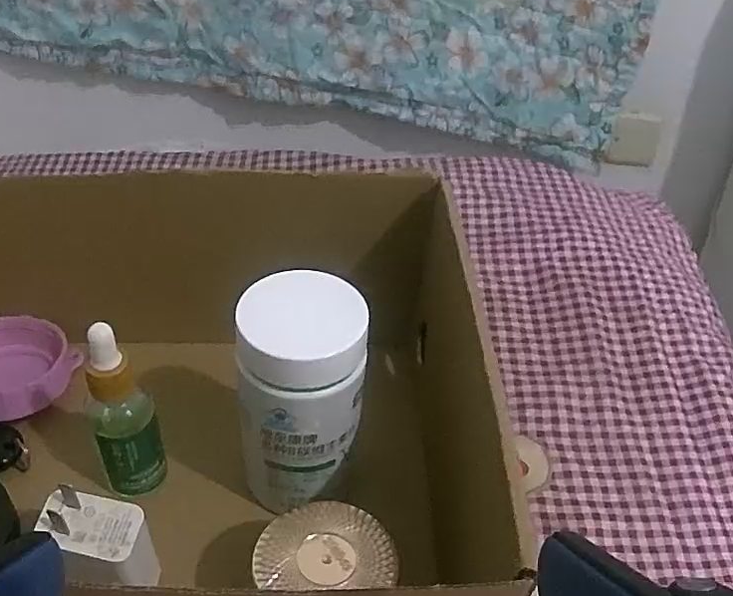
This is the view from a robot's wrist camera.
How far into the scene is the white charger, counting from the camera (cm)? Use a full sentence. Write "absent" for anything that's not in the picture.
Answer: Measured from the camera, the white charger is 25.3 cm away.
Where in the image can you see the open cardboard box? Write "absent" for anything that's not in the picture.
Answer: [150, 220]
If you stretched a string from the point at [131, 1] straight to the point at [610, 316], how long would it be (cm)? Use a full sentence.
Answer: Between the point at [131, 1] and the point at [610, 316], the distance is 74.0 cm.
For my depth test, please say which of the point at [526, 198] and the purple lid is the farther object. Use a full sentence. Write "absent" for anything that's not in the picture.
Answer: Between the purple lid and the point at [526, 198], the one that lies farther from the camera is the point at [526, 198].
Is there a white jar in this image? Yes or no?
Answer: Yes.
